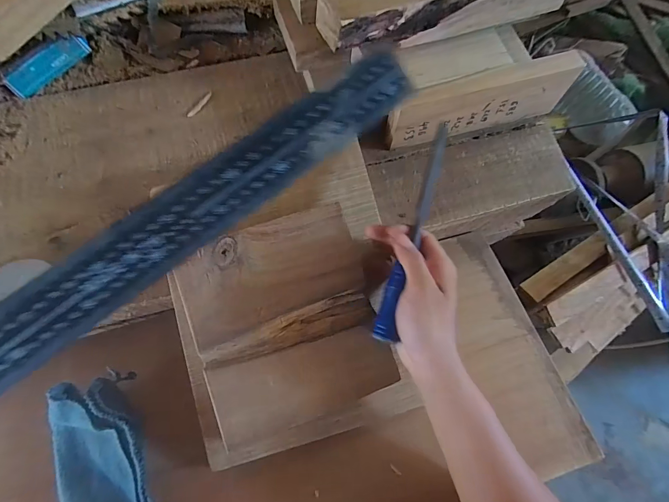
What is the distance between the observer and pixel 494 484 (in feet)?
0.953

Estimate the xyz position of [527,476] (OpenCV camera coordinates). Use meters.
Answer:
(0.163, 0.190, 0.293)

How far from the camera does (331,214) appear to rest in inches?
13.71

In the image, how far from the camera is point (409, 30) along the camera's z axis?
40.2 centimetres

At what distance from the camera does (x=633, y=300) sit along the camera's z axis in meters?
0.724

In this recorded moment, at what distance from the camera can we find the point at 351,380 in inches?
13.17

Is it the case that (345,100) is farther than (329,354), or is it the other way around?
(329,354)

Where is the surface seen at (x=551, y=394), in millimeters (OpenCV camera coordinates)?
(250, 165, 402)

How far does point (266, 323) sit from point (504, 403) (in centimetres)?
29.8

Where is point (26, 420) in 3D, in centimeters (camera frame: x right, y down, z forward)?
(-33.6, 18.4, 37.0)

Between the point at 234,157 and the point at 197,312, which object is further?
the point at 197,312

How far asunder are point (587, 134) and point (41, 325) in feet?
5.097

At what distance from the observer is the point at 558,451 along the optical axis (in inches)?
14.90

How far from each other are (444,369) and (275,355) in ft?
0.501

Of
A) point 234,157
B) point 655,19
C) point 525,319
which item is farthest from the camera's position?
point 655,19

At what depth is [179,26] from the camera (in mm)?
477

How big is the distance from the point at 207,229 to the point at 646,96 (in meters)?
1.614

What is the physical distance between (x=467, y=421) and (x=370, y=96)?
0.269 m

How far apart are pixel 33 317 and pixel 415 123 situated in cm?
39.1

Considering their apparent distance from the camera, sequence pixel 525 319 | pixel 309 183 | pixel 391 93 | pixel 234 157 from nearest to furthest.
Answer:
pixel 234 157 < pixel 391 93 < pixel 309 183 < pixel 525 319

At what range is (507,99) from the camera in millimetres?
419

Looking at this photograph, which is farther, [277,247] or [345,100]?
[277,247]

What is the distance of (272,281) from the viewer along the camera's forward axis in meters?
0.335
